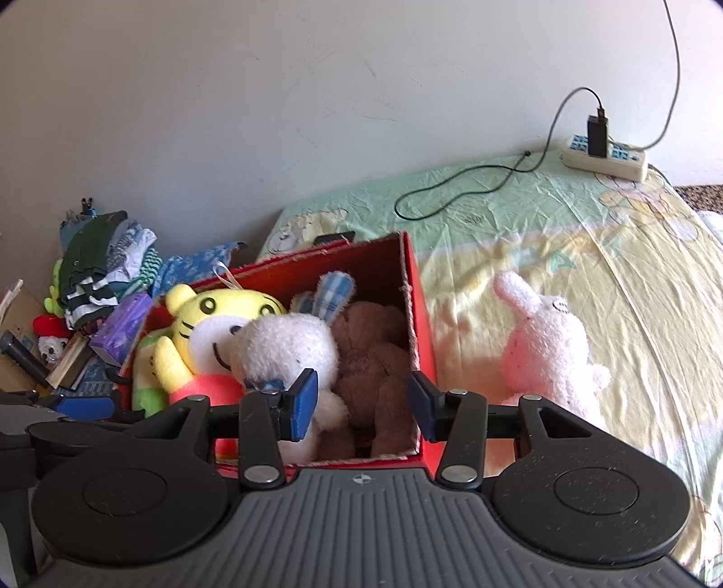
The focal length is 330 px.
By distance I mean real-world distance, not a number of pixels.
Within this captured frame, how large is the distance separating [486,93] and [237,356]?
58.5 cm

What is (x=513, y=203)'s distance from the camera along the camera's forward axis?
46.9 cm

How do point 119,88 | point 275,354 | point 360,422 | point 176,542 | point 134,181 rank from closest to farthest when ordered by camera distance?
1. point 176,542
2. point 275,354
3. point 360,422
4. point 119,88
5. point 134,181

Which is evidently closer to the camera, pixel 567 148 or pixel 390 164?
pixel 567 148

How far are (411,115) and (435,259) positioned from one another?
0.305 meters

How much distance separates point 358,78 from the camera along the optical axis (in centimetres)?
51.1

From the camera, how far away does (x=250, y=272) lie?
0.309 metres

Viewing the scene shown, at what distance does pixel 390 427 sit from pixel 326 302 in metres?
0.109

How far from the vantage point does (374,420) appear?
228 mm

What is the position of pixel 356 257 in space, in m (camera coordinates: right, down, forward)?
(-0.006, -0.031, 0.295)

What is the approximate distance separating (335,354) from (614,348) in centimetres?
26.9

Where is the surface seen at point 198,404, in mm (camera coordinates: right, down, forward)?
(-46, 31, 82)

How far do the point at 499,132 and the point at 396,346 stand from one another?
0.513 m

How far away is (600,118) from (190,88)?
75.9 centimetres

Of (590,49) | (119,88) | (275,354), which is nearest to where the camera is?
(275,354)

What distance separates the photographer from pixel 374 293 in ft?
1.043

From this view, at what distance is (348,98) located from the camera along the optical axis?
0.541m

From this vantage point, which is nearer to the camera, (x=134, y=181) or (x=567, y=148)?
(x=567, y=148)

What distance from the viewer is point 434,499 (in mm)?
49

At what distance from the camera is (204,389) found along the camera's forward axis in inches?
9.29

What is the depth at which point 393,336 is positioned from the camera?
0.263m

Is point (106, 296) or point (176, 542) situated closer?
point (176, 542)

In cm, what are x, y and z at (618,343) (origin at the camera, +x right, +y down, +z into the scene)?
(25.3, 5.0, 26.2)
